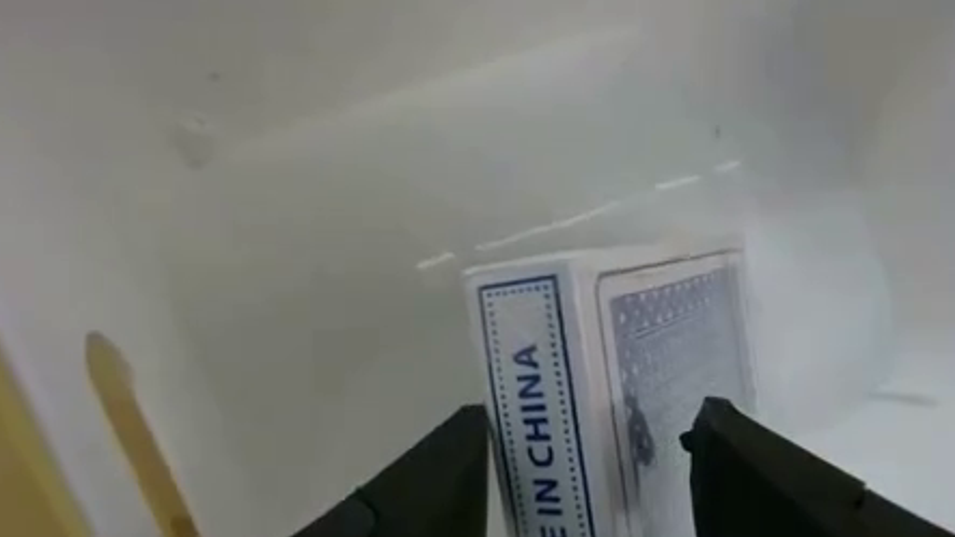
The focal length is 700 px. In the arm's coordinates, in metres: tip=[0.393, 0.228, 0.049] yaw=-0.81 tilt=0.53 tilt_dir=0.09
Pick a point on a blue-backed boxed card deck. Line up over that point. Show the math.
Blue-backed boxed card deck: at (615, 432)
Where the gripper would land: (587, 431)
Gap right in the picture ≈ 0.000 m
Gap up in the picture ≈ 0.001 m
Picture right, in the arm's axes = (cos(yaw), sin(yaw)) = (cos(-0.81), sin(-0.81)) = (0.689, -0.724)
Picture up, in the arm's axes = (-sin(yaw), cos(yaw)) = (0.724, 0.689)
Move = gap right × picture right + gap up × picture up = 0.000 × (0.689, -0.724) + 0.001 × (0.724, 0.689) = (0.001, 0.001) m
Goal = tip + move = (0.393, 0.228) + (0.001, 0.001) = (0.394, 0.229) m
Distance to move = √(0.001² + 0.001²) = 0.001 m
Already lined up (within 0.02 m)? 0.001 < 0.02, so yes
